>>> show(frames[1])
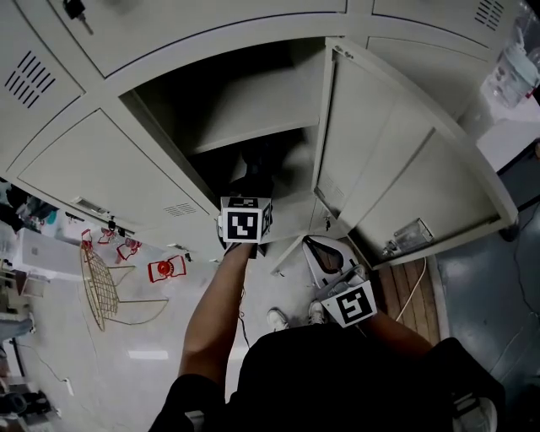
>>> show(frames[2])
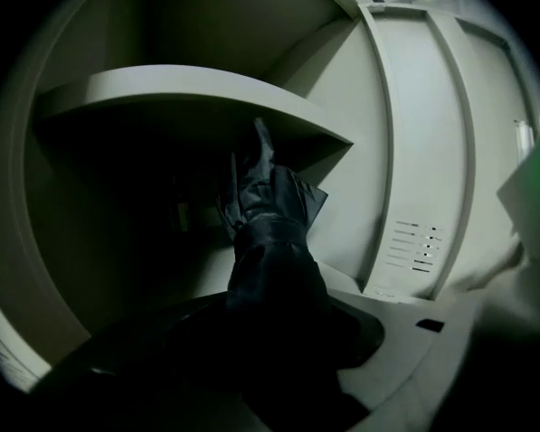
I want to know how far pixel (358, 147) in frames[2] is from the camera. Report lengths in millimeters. 148 mm
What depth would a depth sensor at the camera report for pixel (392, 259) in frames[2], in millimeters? 136 mm
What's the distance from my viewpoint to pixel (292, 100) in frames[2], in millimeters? 87 mm
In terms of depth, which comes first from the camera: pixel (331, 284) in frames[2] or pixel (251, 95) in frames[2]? pixel (251, 95) in frames[2]
